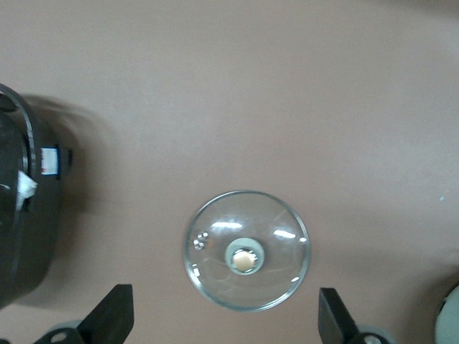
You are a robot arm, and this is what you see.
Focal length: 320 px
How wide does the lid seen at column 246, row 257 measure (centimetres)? 24.1 centimetres.
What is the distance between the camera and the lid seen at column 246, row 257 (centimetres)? 55.7 centimetres.
